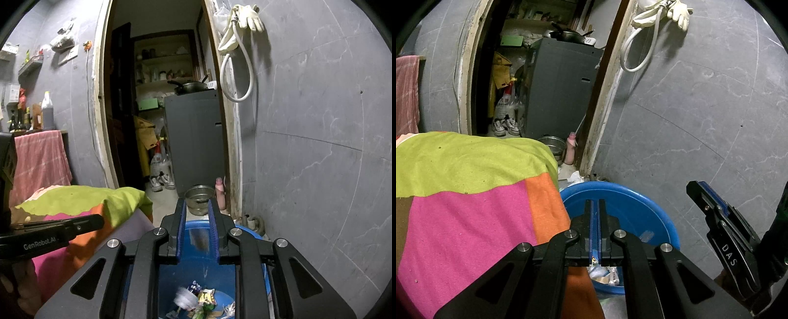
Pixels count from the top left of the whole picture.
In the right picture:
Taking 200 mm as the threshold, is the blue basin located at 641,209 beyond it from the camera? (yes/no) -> yes
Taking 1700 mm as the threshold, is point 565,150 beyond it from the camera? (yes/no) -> no
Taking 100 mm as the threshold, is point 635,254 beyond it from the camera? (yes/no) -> no
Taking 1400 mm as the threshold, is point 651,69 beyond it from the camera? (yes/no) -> no
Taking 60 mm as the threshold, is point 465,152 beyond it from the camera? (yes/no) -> yes
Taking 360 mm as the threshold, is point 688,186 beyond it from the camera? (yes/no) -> no
